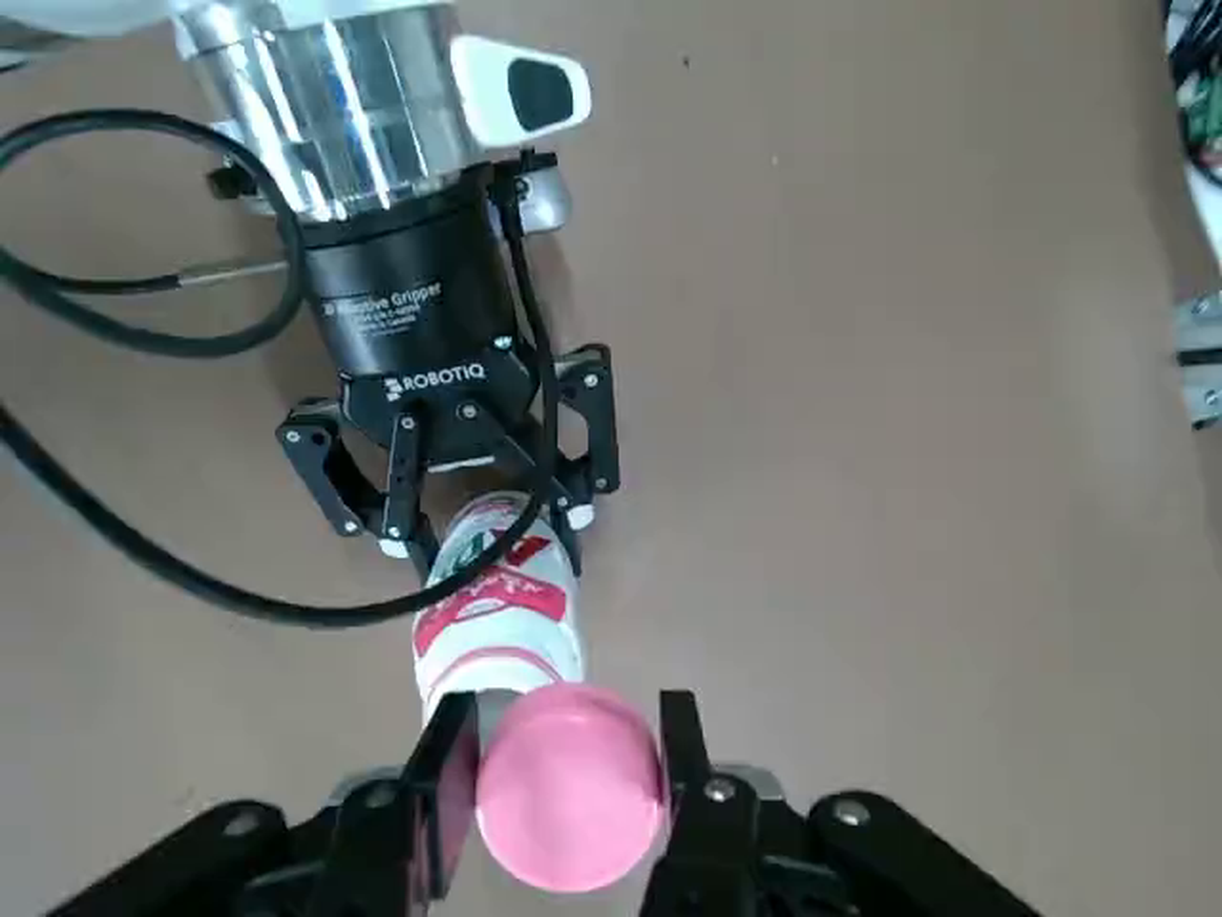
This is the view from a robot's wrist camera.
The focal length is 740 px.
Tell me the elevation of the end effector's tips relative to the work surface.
The drop is 0.230m.
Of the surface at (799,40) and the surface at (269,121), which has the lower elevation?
The surface at (799,40) is lower.
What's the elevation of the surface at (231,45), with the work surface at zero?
Its height is 0.156m.
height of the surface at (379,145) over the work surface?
Its height is 0.145m.
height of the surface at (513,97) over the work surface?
Its height is 0.120m.
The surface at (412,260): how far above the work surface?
It's 0.127m up.
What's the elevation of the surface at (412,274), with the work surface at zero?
It's 0.125m up.
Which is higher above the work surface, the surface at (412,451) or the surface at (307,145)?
The surface at (307,145) is higher.
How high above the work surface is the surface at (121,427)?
It's 0.000m up.
